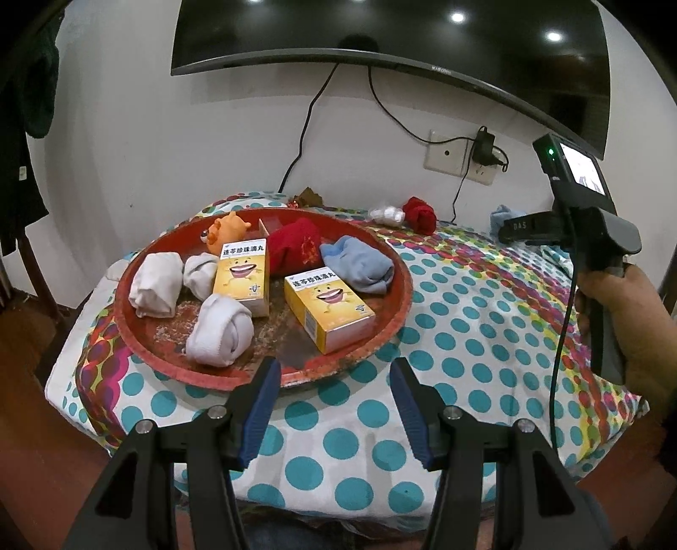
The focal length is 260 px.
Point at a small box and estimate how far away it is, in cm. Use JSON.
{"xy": [332, 314], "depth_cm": 22.6}
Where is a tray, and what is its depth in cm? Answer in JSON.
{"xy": [158, 340], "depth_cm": 21.0}
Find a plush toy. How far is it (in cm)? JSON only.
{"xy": [227, 229], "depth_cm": 30.9}
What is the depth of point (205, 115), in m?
0.424
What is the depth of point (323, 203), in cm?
55.0
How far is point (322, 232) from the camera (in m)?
0.407
